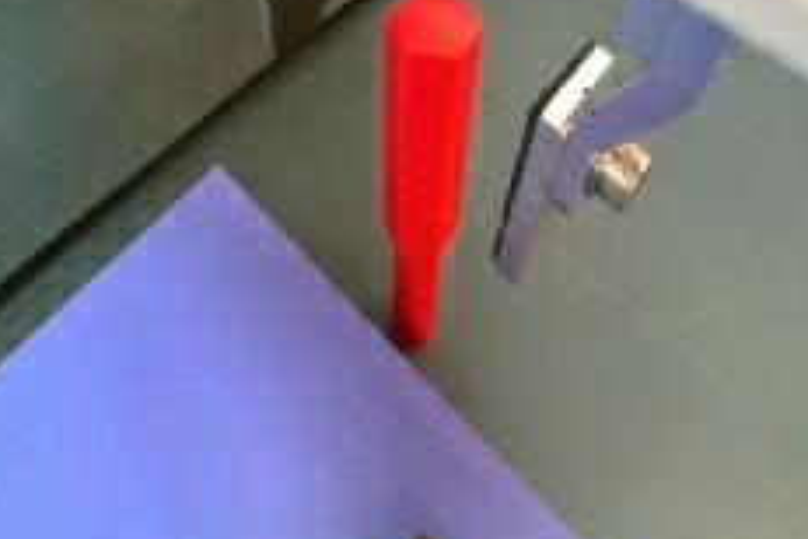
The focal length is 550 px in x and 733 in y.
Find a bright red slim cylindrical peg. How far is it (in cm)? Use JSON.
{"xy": [435, 36], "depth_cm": 12.4}
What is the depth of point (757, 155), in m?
0.24
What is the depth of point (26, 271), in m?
0.22
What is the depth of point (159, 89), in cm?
24.1
